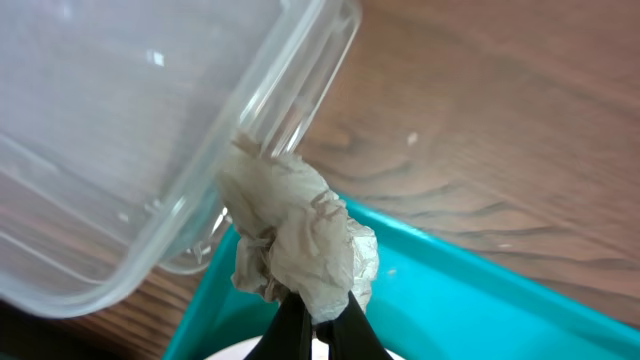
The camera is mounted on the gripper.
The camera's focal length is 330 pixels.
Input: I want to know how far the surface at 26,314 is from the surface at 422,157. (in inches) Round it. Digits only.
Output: 9
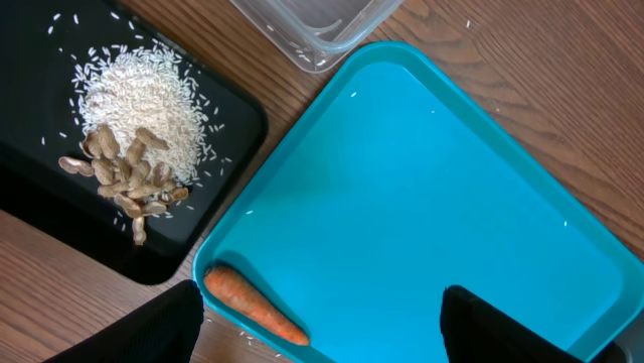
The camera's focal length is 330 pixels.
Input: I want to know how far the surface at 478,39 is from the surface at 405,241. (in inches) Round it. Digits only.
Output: 8
